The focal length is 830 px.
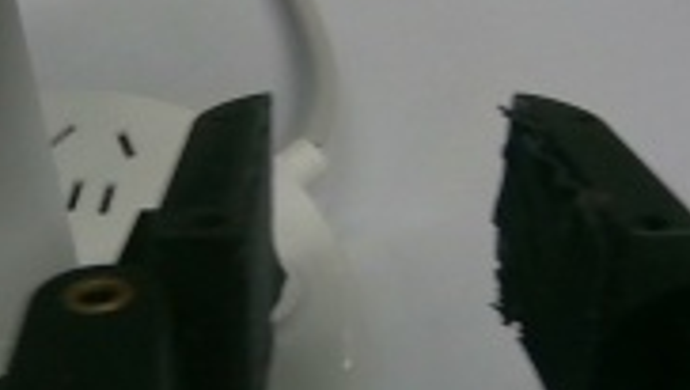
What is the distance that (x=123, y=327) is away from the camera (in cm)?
6.8

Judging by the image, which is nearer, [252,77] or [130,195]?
[130,195]

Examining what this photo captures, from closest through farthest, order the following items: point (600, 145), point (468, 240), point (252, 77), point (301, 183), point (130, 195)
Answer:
point (600, 145)
point (130, 195)
point (301, 183)
point (468, 240)
point (252, 77)

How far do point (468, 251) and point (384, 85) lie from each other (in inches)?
2.26

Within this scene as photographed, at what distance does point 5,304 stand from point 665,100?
194mm

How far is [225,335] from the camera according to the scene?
79mm

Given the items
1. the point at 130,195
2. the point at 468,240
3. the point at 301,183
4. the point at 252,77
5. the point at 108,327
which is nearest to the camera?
the point at 108,327

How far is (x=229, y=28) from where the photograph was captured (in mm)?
237

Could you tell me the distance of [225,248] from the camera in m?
0.08

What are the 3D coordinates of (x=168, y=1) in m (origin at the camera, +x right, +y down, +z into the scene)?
(-0.053, -0.058, 0.242)

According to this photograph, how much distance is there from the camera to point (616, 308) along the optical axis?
7.9cm

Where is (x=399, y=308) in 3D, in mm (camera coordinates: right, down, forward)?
(12, 25, 188)

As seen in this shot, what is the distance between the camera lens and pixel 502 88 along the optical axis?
23.5 centimetres

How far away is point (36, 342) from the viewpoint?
2.60 inches

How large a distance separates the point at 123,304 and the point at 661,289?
0.05 metres

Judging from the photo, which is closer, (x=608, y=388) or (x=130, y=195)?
(x=608, y=388)

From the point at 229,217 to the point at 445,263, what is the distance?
12.4 centimetres

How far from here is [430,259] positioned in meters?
0.20

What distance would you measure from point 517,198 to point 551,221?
10 mm

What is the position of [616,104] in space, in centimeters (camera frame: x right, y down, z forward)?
(7.7, -2.6, 23.5)

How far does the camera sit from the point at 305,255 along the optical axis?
0.520 feet

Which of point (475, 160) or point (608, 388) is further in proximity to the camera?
point (475, 160)

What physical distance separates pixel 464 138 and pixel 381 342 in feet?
0.22
